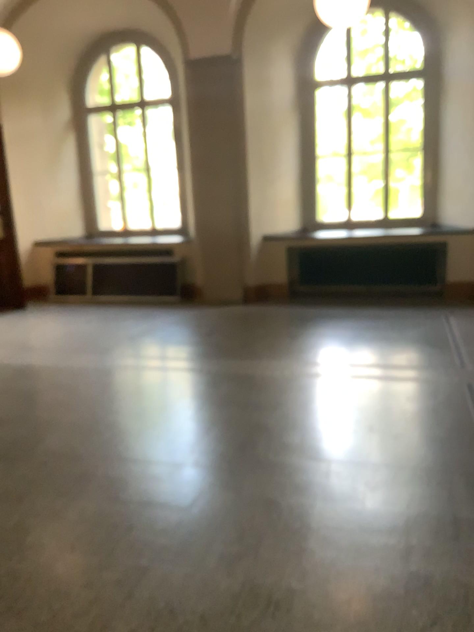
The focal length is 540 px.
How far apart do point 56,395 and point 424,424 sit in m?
2.67

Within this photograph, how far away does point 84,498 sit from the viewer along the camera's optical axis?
8.78 ft

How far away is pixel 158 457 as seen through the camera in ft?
10.1

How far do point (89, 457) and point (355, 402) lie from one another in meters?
1.79

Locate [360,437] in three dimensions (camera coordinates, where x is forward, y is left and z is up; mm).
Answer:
(3191, -736, -756)

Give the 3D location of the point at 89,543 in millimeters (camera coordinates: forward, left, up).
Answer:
(2324, 633, -1008)

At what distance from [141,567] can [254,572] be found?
45 centimetres

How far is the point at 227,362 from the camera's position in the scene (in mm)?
4730

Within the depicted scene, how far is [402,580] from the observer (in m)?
2.01

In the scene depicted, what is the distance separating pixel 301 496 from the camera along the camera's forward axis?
2.60 m

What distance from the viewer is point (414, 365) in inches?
172

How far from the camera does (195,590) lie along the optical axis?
2.00 meters

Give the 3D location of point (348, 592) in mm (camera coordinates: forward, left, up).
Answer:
(1956, -407, -1027)

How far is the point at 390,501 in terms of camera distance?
8.26 ft

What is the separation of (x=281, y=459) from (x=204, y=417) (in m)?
0.80

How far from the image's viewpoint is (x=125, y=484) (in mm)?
2803

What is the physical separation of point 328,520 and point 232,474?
0.63 meters
